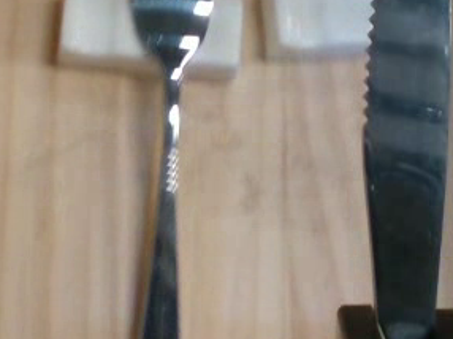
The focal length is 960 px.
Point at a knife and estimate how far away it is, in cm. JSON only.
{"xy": [411, 22], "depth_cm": 16.7}
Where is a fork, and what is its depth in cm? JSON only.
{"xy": [171, 11], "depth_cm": 38.7}
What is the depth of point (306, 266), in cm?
39.3
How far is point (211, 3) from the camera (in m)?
0.391
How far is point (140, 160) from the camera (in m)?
0.392
